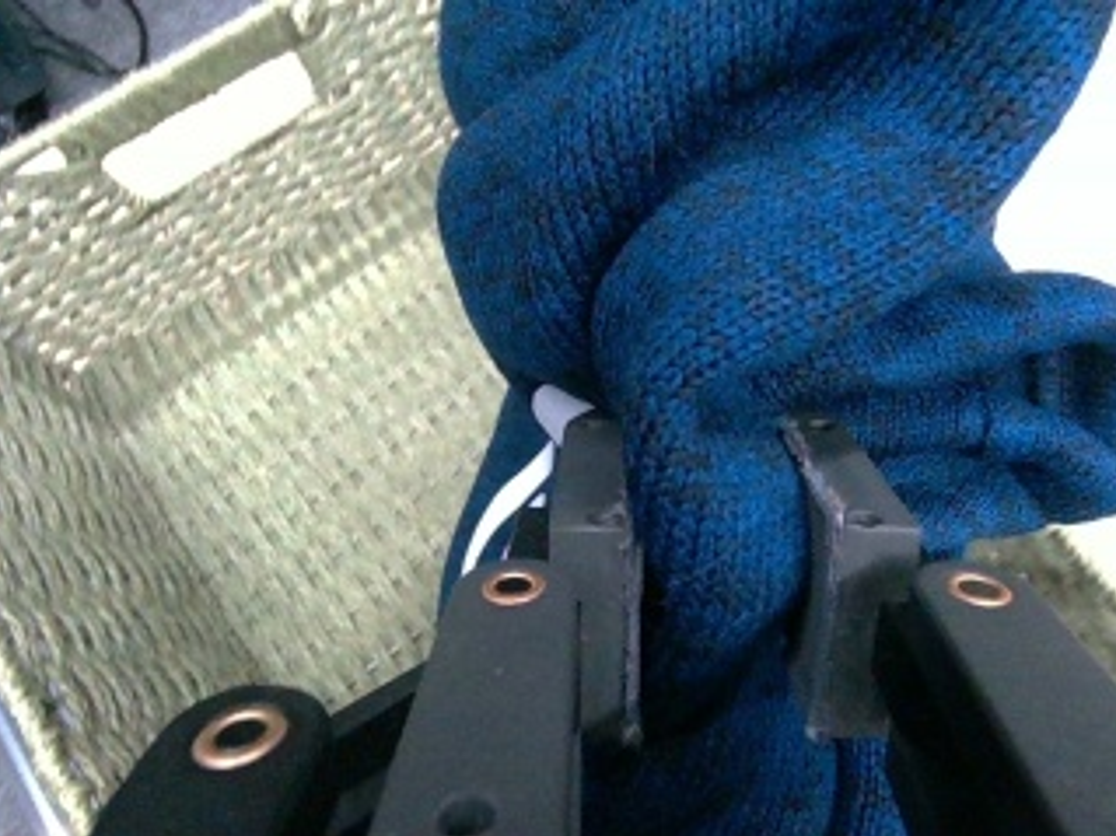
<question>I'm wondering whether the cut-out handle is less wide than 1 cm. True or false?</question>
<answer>false</answer>
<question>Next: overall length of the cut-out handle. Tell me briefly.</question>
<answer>Roughly 8.1 cm at its longest.</answer>
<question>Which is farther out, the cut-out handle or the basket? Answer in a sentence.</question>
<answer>The basket is further away.</answer>
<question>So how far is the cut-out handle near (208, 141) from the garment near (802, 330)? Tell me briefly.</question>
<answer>Somewhere around 29.4 cm.</answer>
